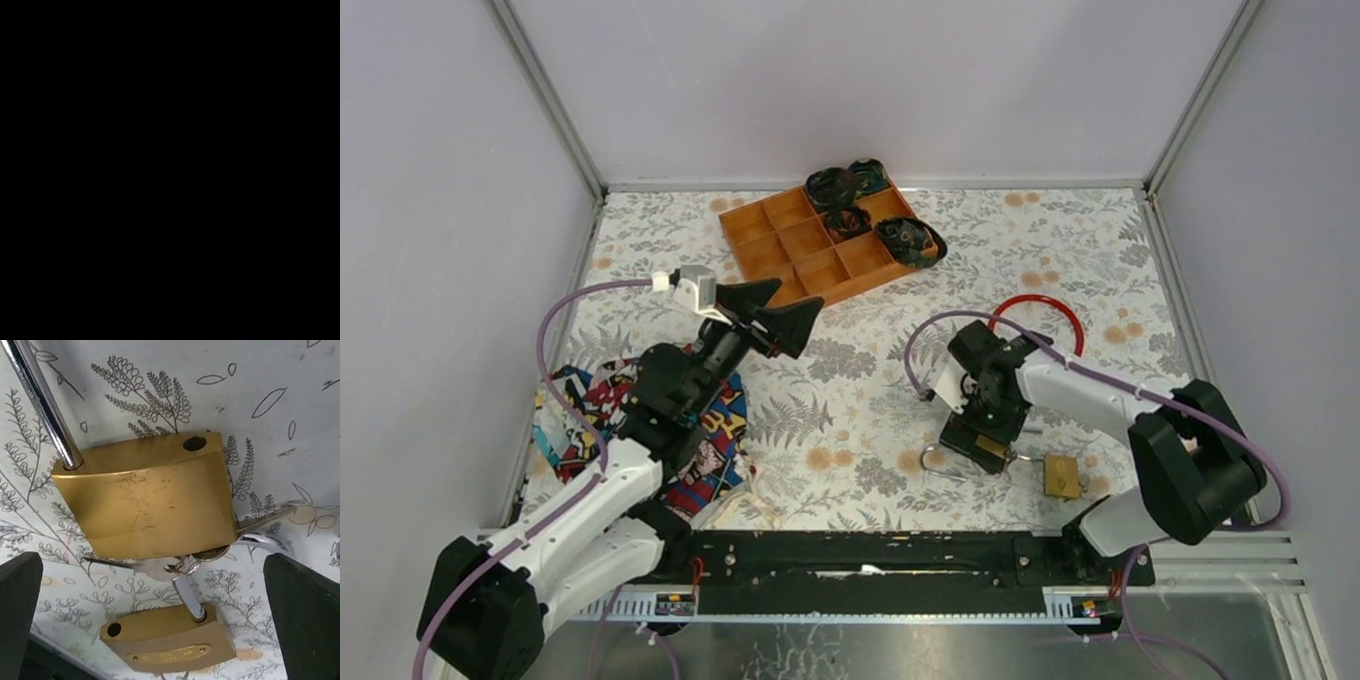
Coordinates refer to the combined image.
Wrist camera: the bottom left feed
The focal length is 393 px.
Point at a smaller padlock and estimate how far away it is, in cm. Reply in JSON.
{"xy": [168, 637], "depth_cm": 20.8}
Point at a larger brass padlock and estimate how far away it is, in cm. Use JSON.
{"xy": [147, 493], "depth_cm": 12.8}
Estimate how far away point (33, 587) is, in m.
0.142
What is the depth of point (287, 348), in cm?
10.6
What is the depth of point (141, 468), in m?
0.121
